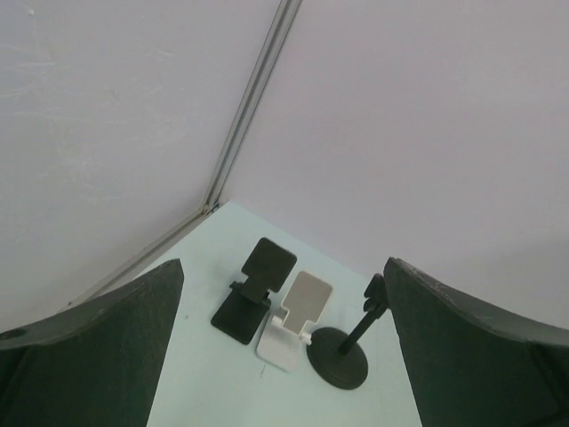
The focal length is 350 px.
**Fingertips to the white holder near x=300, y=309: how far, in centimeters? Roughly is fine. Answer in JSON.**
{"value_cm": 41}

